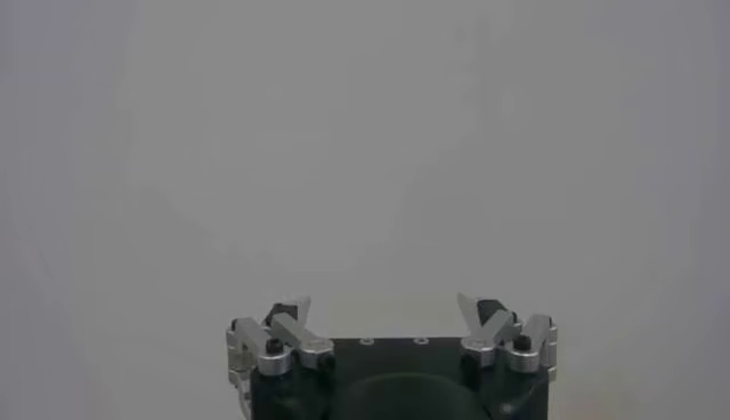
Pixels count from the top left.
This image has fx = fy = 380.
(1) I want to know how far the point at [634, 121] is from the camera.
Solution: I'd say 39.0 cm.
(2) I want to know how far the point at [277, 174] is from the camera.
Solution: I'd say 41.7 cm.
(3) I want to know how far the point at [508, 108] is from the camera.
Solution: I'd say 39.6 cm.
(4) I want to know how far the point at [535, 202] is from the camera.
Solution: I'd say 39.7 cm.
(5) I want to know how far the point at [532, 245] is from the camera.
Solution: I'd say 39.7 cm.
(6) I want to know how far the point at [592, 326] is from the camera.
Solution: I'd say 38.4 cm.
